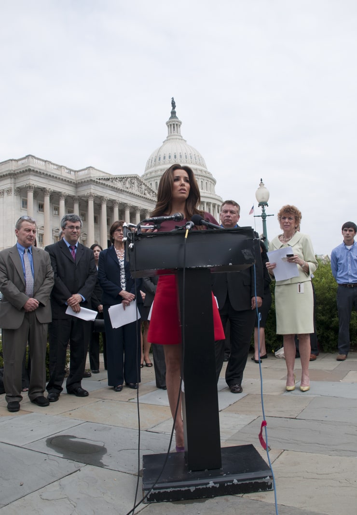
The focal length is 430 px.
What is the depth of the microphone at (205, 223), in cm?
287.7
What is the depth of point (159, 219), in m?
2.844
